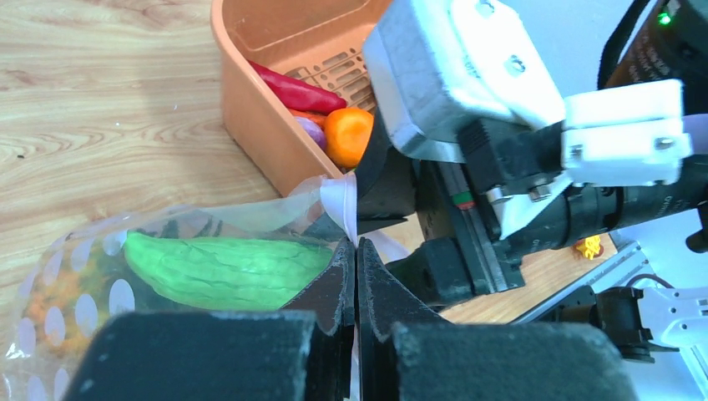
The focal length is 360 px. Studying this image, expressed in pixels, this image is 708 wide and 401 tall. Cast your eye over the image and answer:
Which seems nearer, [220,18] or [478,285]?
[478,285]

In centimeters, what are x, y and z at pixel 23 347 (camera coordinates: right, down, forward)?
(-26.8, 11.4, 28.5)

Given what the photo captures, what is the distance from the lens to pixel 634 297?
448mm

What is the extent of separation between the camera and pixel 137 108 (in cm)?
41.0

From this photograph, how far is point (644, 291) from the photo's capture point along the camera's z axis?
17.33 inches

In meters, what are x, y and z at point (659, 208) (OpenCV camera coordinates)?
(0.135, 0.002, 0.161)

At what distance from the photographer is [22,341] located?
286mm

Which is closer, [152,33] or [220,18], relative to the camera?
[220,18]

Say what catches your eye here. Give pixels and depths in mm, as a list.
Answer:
- red pepper (296, 88): 428 mm

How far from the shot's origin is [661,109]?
0.364 ft

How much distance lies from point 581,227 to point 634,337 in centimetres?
39.0

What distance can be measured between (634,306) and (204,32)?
0.656 metres

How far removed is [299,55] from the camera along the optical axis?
0.500m

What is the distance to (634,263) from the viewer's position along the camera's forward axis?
69.9cm

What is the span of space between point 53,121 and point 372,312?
44.9 cm

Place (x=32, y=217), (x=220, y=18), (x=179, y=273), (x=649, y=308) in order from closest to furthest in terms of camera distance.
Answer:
1. (x=179, y=273)
2. (x=220, y=18)
3. (x=32, y=217)
4. (x=649, y=308)

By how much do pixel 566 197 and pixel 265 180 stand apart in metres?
0.356

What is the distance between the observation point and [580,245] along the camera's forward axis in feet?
2.040
